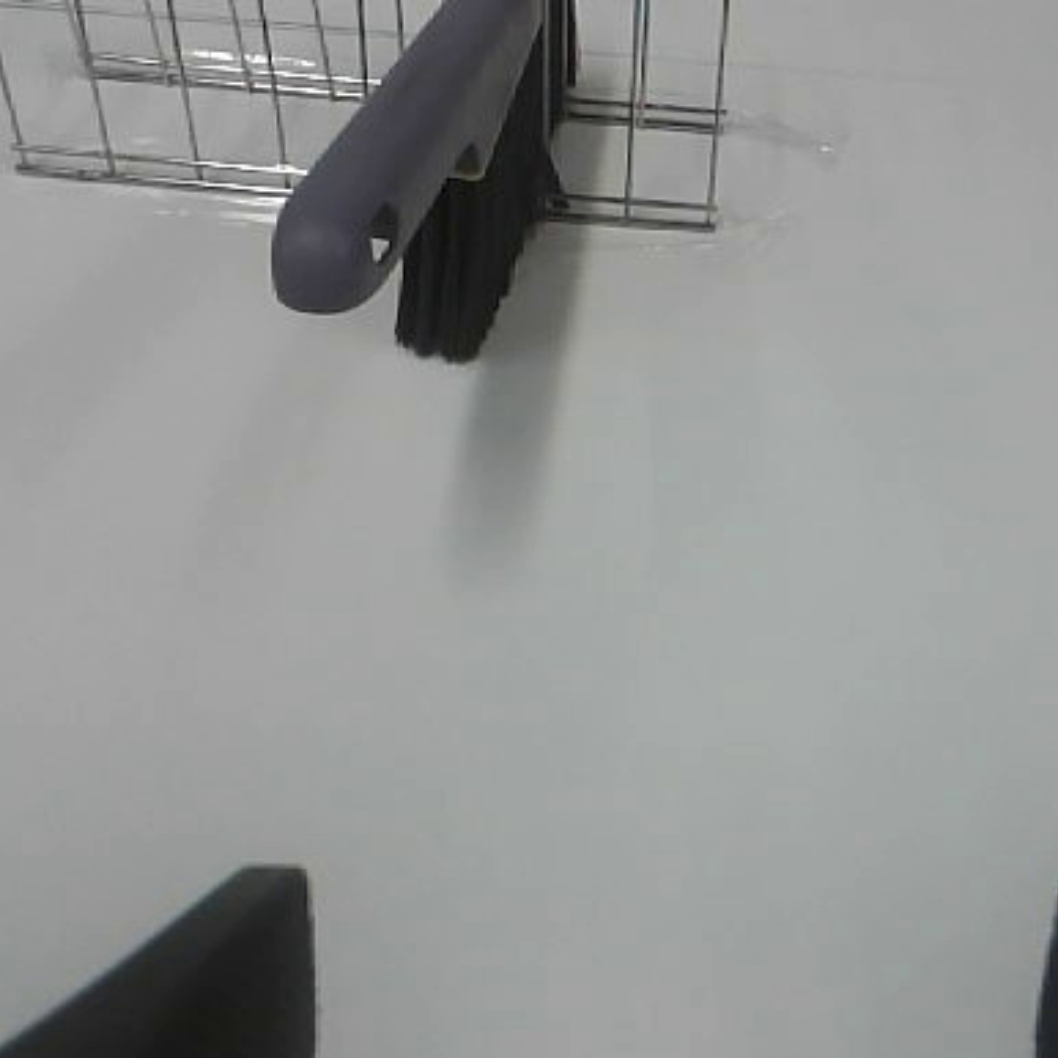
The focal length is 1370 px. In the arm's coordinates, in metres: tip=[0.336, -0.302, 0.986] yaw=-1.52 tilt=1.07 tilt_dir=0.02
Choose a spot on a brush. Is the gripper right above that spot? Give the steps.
Brush: at (423, 152)
Going straight down, the gripper lands: below the picture
Gap right in the picture ≈ -0.060 m
Gap up in the picture ≈ 0.291 m
Picture right, in the arm's axes = (cos(yaw), sin(yaw)) = (cos(-1.52), sin(-1.52)) = (0.051, -0.999)
Picture up, in the arm's axes = (-sin(yaw), cos(yaw)) = (0.999, 0.051)
Move = gap right × picture right + gap up × picture up = -0.060 × (0.051, -0.999) + 0.291 × (0.999, 0.051) = (0.288, 0.075) m
Goal = tip + move = (0.336, -0.302) + (0.288, 0.075) = (0.624, -0.227) m
Length of the move = √(0.288² + 0.075²) = 0.298 m
Lined up (within 0.02 m)? 0.298 ≥ 0.02, so no
